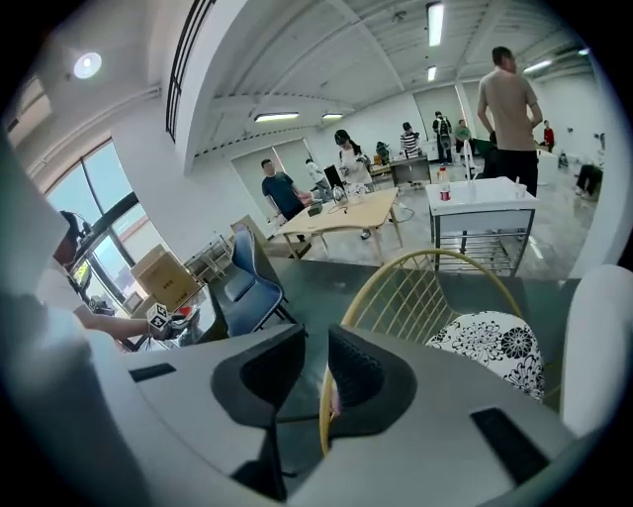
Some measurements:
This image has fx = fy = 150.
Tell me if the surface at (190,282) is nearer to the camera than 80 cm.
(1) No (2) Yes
(1) No
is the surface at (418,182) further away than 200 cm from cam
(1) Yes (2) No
(1) Yes
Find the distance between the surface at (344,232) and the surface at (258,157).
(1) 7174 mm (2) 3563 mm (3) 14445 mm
(2) 3563 mm
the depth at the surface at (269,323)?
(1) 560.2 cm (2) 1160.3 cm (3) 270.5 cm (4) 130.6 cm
(4) 130.6 cm
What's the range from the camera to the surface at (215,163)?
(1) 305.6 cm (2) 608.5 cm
(1) 305.6 cm
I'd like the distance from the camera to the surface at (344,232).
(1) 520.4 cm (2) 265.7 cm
(2) 265.7 cm
